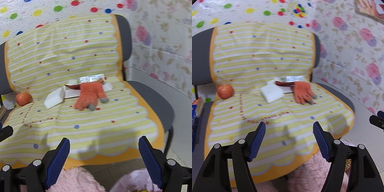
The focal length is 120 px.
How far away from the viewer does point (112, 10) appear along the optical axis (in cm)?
61.6

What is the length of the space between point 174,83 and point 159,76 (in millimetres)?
114

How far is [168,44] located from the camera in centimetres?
47.5

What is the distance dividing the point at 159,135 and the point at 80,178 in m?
0.223

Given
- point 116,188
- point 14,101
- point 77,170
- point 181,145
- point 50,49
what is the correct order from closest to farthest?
point 77,170 → point 116,188 → point 50,49 → point 181,145 → point 14,101

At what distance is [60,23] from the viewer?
1.494 ft

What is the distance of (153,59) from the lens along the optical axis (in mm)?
616

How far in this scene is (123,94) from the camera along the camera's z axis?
42.4cm

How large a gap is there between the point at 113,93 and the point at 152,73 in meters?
0.378

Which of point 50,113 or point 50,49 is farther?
point 50,49

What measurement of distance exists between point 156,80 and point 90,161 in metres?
0.612

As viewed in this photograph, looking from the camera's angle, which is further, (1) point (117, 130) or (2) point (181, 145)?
(2) point (181, 145)

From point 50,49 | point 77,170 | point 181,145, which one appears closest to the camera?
point 77,170

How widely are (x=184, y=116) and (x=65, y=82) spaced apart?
0.644 m

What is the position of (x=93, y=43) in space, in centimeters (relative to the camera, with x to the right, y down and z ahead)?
(-1.5, -23.7, 48.8)

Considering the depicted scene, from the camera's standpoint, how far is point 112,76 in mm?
579

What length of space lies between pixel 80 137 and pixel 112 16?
0.543m

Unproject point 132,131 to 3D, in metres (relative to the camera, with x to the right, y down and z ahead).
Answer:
(0.090, 0.087, 0.266)

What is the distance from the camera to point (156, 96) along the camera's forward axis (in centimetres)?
37.3

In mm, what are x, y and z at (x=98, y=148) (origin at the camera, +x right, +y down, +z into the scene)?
(4, 119, 247)

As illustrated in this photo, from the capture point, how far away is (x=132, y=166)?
23.09 inches

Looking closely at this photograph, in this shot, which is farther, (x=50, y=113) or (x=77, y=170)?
(x=50, y=113)

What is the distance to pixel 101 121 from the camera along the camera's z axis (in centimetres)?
31.5
